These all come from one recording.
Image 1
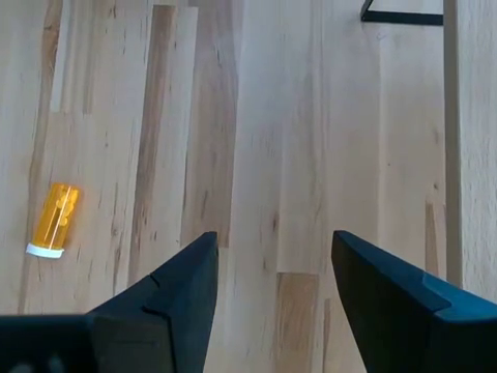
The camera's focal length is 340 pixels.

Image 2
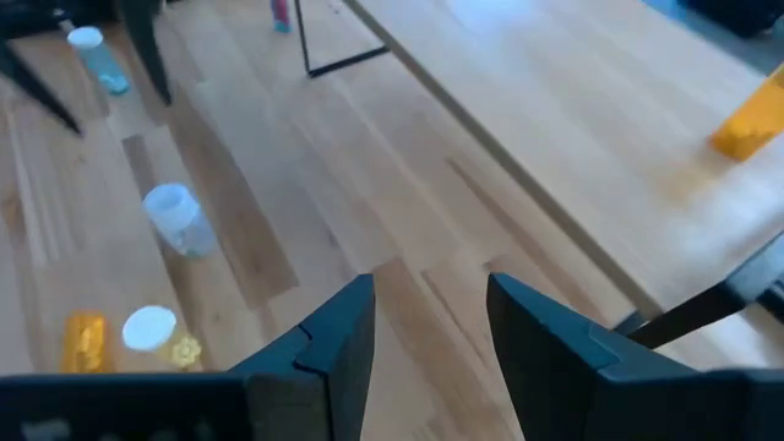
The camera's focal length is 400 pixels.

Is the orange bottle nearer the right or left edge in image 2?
Left

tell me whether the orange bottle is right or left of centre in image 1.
Left

